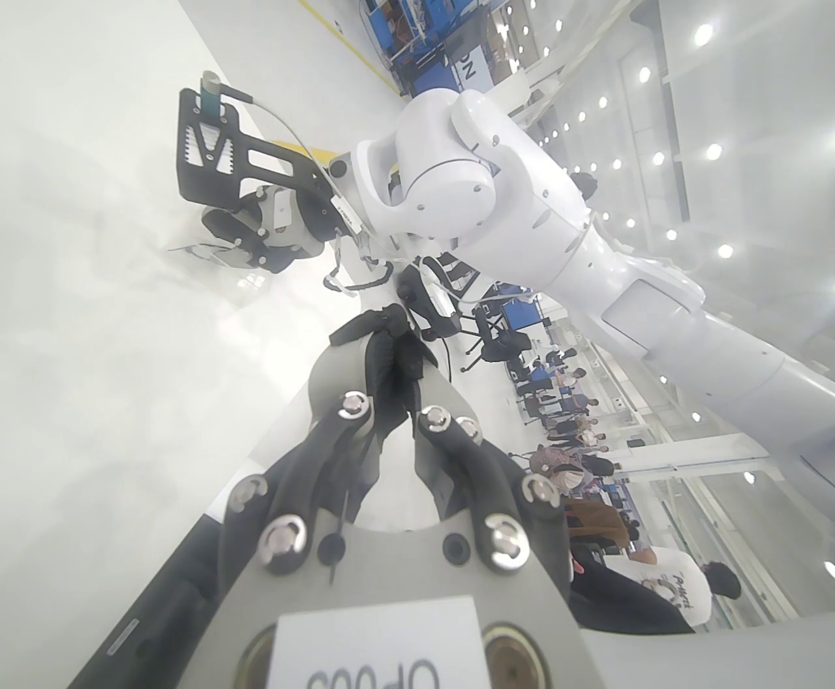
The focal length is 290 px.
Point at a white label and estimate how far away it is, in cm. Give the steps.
Pixel: (425, 644)
Endpoints: (274, 642), (481, 642)
Span in the image = 481 − 274 = 207 px
Physical span ≈ 3.4 cm
Depth = focal length × physical span ÷ span in the image = 290 × 3.4 ÷ 207 = 4.8 cm
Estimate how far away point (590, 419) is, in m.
4.798
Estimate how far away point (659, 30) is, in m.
3.985
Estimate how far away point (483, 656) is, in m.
0.046
